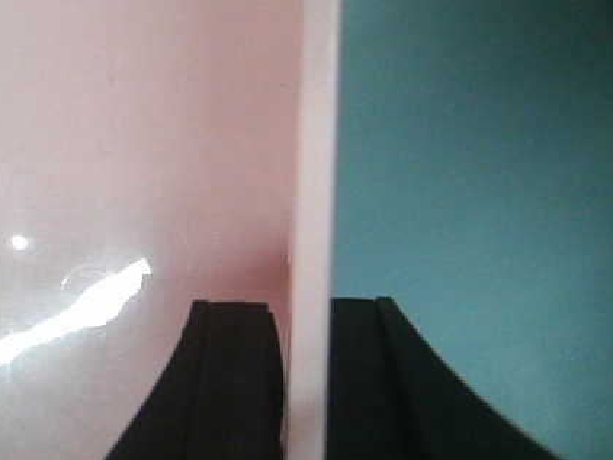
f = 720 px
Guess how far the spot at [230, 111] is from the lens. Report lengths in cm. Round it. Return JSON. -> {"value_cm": 18}
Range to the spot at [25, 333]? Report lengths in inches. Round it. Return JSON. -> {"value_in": 7}
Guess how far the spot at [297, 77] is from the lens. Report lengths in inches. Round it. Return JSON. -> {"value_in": 7}
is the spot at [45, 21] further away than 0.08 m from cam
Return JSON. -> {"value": true}
